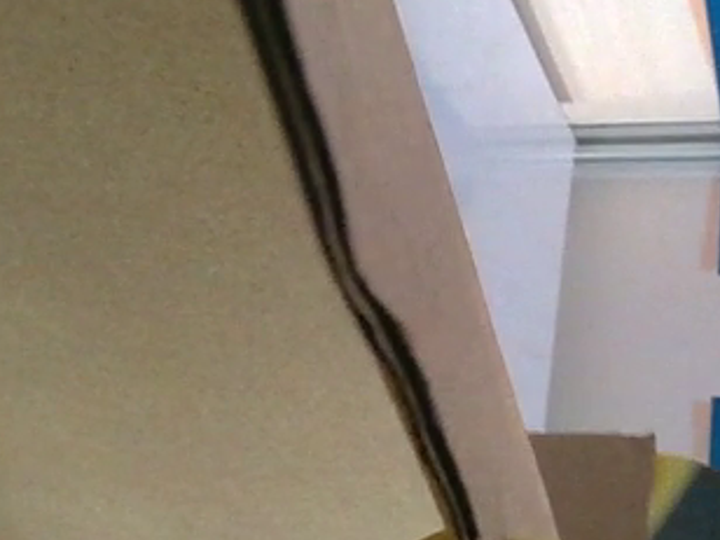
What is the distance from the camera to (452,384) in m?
0.07

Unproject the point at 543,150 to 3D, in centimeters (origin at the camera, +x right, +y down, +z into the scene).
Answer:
(14.7, -9.5, 72.1)

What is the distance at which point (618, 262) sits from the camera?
0.82 meters

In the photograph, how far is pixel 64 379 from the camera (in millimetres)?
144

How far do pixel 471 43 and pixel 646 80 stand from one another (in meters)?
0.27

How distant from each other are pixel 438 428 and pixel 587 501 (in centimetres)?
21.7

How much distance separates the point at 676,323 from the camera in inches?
30.89

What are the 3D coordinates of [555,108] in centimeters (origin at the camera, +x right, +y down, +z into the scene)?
(16.3, -13.4, 74.9)

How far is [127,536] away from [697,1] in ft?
1.97

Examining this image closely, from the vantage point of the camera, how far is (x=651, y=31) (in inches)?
27.30

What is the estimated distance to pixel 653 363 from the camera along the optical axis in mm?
780

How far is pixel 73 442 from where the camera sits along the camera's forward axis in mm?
159

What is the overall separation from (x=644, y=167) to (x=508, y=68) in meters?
0.27

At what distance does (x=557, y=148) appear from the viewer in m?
0.76

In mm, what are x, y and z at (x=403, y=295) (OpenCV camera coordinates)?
(3, 2, 67)

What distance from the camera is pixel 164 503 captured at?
0.551 feet

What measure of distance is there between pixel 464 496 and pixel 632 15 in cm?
67.2

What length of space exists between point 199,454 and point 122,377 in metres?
0.02
